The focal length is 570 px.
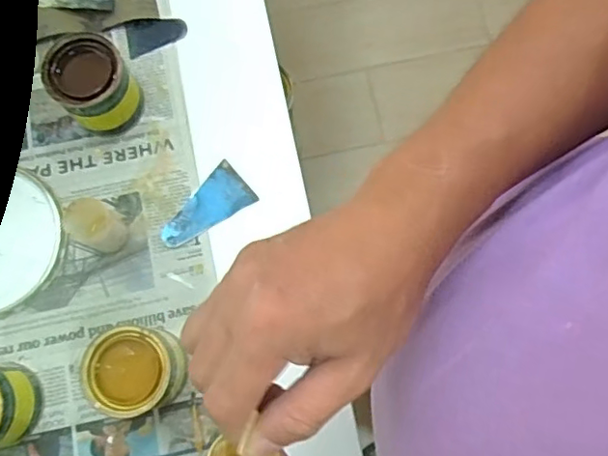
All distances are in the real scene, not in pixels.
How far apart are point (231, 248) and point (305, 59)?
916 mm

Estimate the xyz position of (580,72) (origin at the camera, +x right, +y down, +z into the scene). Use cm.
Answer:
(14.1, -7.9, 29.2)

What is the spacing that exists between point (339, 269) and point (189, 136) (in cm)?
35.4

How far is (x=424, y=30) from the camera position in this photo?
144.6 cm

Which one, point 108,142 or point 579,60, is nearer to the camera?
point 579,60

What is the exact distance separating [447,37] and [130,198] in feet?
3.728

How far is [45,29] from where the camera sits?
1.904 feet

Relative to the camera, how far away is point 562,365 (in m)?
0.221

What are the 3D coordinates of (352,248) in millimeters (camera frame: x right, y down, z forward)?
(23, 10, 265)

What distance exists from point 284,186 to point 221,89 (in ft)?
0.390

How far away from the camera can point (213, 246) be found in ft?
1.814

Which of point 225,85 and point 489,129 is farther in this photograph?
point 225,85

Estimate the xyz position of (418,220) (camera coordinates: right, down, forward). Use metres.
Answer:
(0.054, -0.003, 0.270)

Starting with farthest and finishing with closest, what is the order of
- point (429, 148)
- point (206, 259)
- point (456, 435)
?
point (206, 259) > point (429, 148) > point (456, 435)

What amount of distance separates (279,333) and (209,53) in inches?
16.45

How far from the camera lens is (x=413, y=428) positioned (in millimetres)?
295

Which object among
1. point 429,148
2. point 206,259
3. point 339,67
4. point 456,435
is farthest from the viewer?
point 339,67

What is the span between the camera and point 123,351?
1.535 ft

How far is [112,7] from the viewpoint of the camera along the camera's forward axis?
586 mm

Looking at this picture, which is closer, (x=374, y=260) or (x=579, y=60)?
(x=374, y=260)

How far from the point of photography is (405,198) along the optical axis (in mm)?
275

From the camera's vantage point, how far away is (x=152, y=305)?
539mm

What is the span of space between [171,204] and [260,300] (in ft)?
1.091
